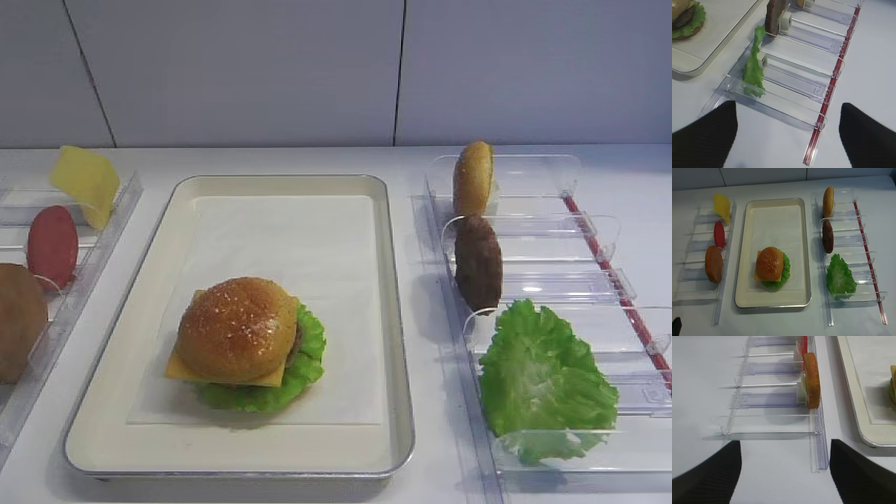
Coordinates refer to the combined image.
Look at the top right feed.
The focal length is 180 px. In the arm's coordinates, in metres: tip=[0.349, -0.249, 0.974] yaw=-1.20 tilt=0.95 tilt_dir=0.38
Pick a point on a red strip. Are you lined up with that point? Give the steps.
Red strip: at (834, 79)
Spot straight below the gripper: (791, 154)
Gap right in the picture ≈ 0.083 m
Gap up in the picture ≈ 0.131 m
Picture right, in the arm's axes = (cos(yaw), sin(yaw)) = (cos(-1.20), sin(-1.20)) = (0.362, -0.932)
Picture up, in the arm's axes = (-sin(yaw), cos(yaw)) = (0.932, 0.362)
Move = gap right × picture right + gap up × picture up = 0.083 × (0.362, -0.932) + 0.131 × (0.932, 0.362) = (0.152, -0.030) m
Goal = tip + move = (0.349, -0.249) + (0.152, -0.030) = (0.501, -0.279) m
Length of the move = √(0.152² + (-0.030)²) = 0.155 m
Lined up (within 0.02 m)? 0.155 ≥ 0.02, so no
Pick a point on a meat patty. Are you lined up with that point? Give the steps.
Meat patty: at (683, 21)
Spot straight below the gripper: (791, 154)
Gap right in the picture ≈ -0.209 m
Gap up in the picture ≈ 0.232 m
Picture right, in the arm's axes = (cos(yaw), sin(yaw)) = (cos(-1.20), sin(-1.20)) = (0.362, -0.932)
Picture up, in the arm's axes = (-sin(yaw), cos(yaw)) = (0.932, 0.362)
Move = gap right × picture right + gap up × picture up = -0.209 × (0.362, -0.932) + 0.232 × (0.932, 0.362) = (0.141, 0.279) m
Goal = tip + move = (0.349, -0.249) + (0.141, 0.279) = (0.490, 0.030) m
Length of the move = √(0.141² + 0.279²) = 0.313 m
Lined up (within 0.02 m)? 0.313 ≥ 0.02, so no
